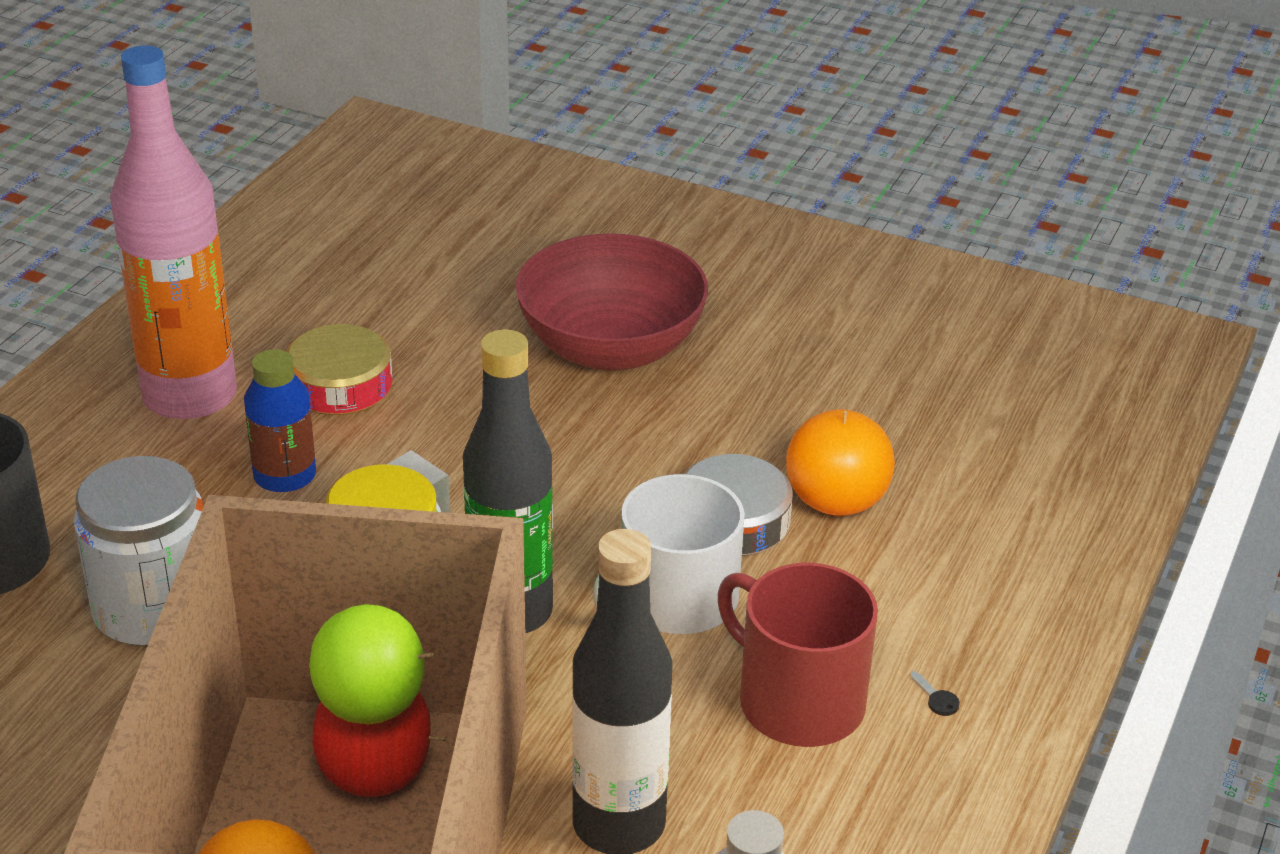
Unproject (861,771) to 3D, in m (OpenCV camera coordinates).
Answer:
(0.146, 0.226, 1.358)

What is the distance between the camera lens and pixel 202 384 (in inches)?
64.07

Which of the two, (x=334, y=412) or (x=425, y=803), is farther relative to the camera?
(x=334, y=412)

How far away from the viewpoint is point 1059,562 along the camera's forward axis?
5.009ft

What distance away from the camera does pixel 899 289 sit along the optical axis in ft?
5.935

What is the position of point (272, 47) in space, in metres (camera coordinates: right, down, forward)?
(-0.612, -0.632, 3.444)

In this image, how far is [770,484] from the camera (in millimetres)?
1536

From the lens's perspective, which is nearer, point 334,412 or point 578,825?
point 578,825

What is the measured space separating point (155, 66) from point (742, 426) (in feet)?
1.732

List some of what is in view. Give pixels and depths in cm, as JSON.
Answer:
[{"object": "key", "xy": [937, 697], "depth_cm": 140.8}, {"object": "bottle", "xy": [279, 424], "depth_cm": 153.3}]

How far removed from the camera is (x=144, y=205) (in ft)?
5.005

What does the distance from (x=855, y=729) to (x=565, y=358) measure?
44.3 cm

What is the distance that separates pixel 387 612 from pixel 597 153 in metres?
2.234

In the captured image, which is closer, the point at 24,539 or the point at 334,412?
the point at 24,539

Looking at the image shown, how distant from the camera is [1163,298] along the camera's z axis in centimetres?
310.8

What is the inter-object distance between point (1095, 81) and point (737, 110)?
650 millimetres

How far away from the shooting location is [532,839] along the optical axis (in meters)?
1.306

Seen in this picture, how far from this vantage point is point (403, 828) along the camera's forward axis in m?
1.307
